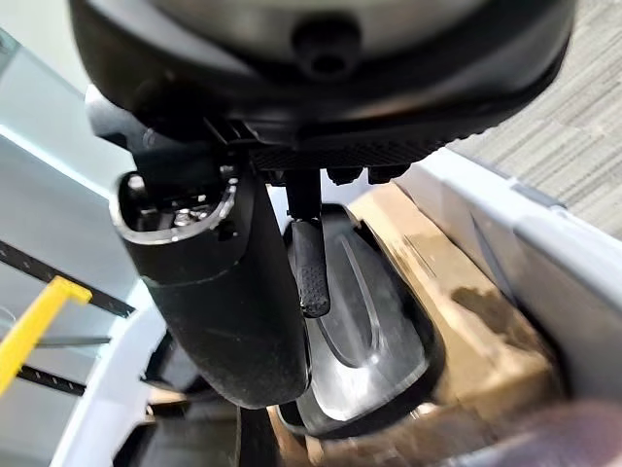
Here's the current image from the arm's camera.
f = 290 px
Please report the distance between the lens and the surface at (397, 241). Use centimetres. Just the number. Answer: 28.5
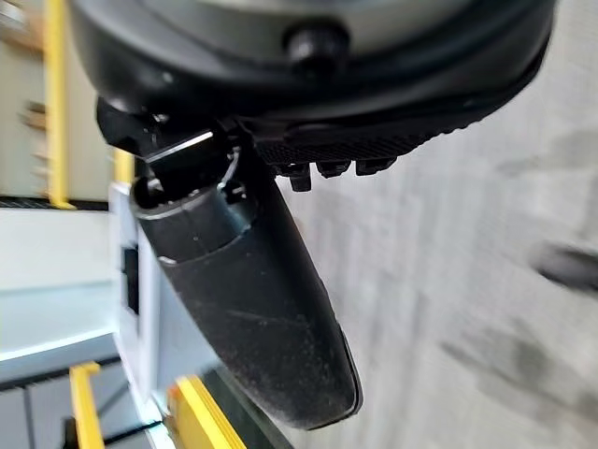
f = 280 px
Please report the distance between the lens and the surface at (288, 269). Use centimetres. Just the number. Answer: 6.8
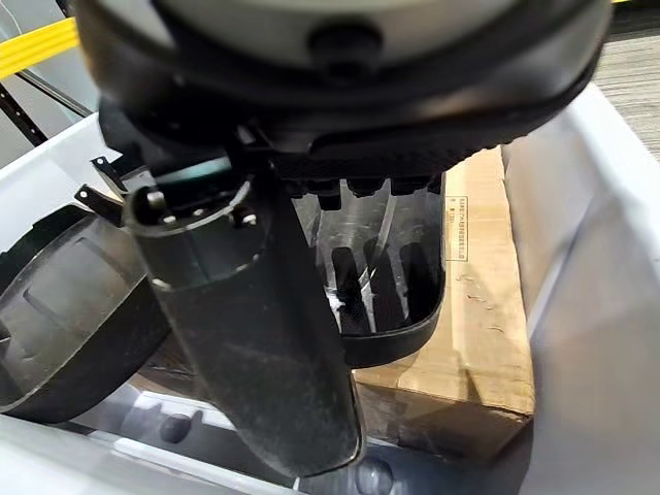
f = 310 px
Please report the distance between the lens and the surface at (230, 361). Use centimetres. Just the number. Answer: 6.8
